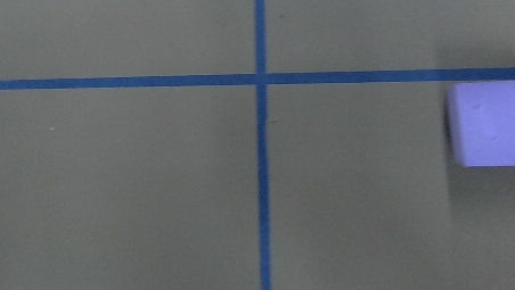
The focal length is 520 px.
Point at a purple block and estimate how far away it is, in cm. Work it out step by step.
Position in the image: (500, 119)
Opposite edges: (501, 81), (505, 165)
Apparent size = √((505 - 501)² + (165 - 81)²) = 84 px
Actual size ≈ 5.9 cm
Distance from the camera = focal length · actual size / apparent size = 520 · 5.9 / 84 = 36.5 cm
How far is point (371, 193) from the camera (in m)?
0.444
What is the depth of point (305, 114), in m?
0.464
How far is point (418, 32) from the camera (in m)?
0.448
